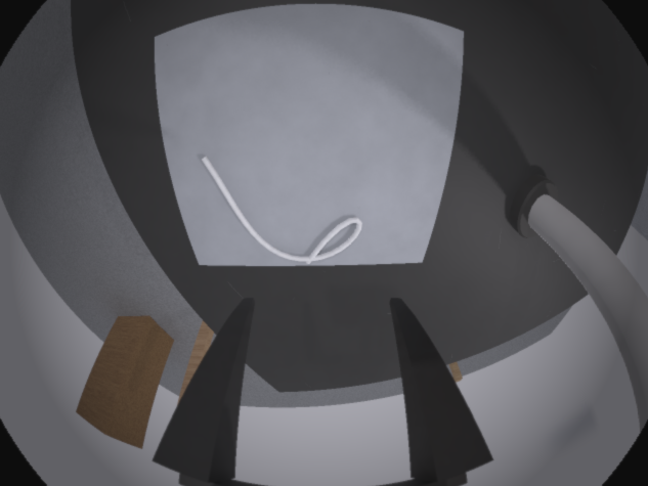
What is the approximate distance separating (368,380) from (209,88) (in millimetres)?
633

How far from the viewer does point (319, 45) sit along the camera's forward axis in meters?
0.14

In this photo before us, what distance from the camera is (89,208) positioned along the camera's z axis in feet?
3.69

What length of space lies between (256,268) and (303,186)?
119 mm

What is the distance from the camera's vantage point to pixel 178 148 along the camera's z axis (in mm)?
177

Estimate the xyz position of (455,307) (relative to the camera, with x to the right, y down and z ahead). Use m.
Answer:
(0.224, 0.110, 0.338)

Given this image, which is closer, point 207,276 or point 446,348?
point 207,276

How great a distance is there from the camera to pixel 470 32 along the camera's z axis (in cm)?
11.5

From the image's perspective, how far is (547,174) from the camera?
196 millimetres

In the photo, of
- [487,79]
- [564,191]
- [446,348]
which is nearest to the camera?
[487,79]

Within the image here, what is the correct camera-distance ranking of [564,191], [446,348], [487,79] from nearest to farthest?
[487,79]
[564,191]
[446,348]

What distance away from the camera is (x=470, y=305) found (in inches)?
13.40

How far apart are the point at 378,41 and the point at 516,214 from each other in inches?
9.93

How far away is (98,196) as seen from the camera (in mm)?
1086

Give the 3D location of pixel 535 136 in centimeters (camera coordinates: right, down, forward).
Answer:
(25.4, -12.7, 16.9)

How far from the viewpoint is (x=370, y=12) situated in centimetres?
11.6

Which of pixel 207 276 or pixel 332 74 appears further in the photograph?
pixel 207 276

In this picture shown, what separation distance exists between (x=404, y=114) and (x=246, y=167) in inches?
5.94

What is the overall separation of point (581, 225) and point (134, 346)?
9.057 feet

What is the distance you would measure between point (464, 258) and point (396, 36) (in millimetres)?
274

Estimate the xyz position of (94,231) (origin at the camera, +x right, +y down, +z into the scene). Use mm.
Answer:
(-1945, -94, 1249)

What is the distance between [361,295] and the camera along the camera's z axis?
0.30 meters
